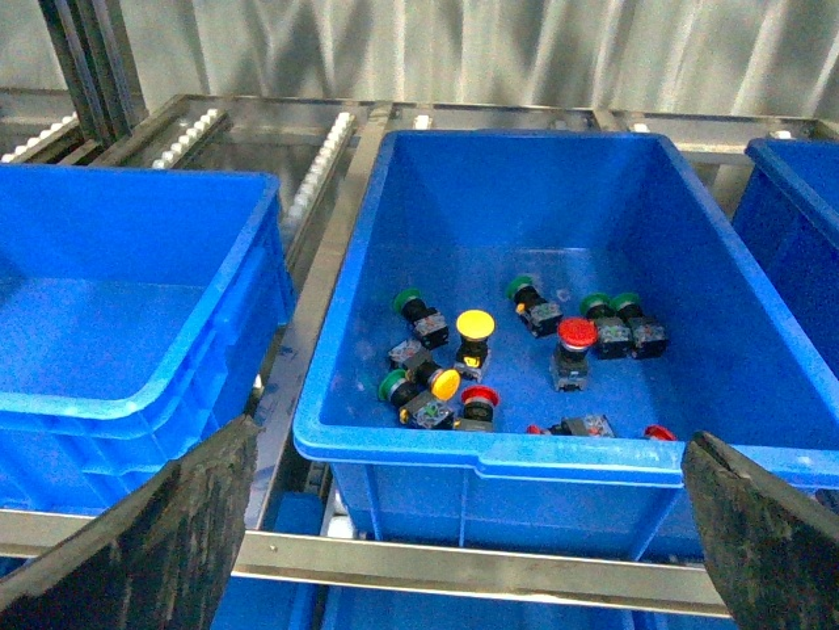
[INFO] the switch bin near (x=525, y=453) relative offset (hand frame): right: 0.06 metres, then down: 0.16 metres, then forward: 0.16 metres
